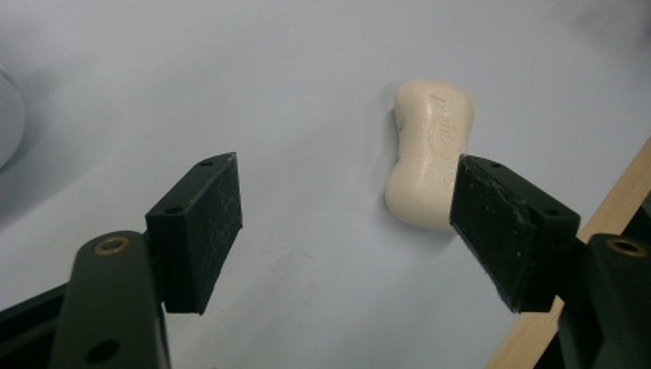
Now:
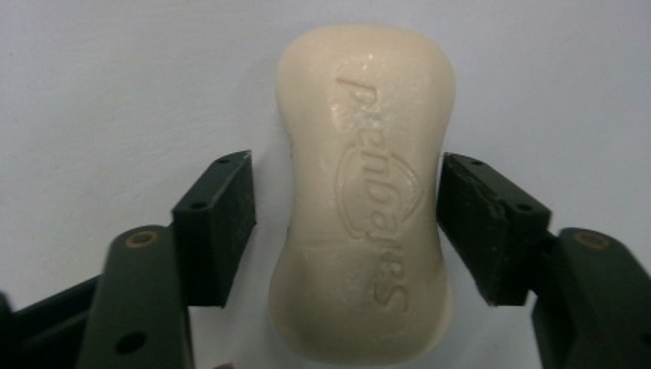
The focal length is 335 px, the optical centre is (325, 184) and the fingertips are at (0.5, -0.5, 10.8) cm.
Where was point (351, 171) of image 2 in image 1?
[435, 129]
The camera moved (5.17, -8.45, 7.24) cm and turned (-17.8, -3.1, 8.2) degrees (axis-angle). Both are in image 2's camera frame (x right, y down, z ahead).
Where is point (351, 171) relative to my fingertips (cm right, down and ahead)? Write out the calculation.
In image 1: (435, 129)
Lens distortion: small
Without the rotation = (435, 129) rotated by (17.8, 3.1, -8.2) degrees = (452, -9)
Shift in y = -9 - 171 = -180 px
Pixels from centre = -9 - 184 = -193 px
Depth = (focal length * move down - pixels from centre * move ahead) / shift = (335 * (-8.45) - (-193) * 7.24) / (-180) = (-2830.75 - (-1397.32)) / (-180) = -1433.43 / (-180) = 8.0 cm
Right of the camera = (x - centre x) * depth / focal length = (351 - 325) * 8.0 / 335 = 0.6 cm
Down from the camera = (y - centre y) * depth / focal length = (171 - 184) * 8.0 / 335 = -0.3 cm
From the fingertips = (right, down, depth) - fingertips = (0.6, -0.3, 8.0) - (0.5, -0.5, 10.8) = (0.1, 0.2, -2.8) cm
Between the fingers? maybe
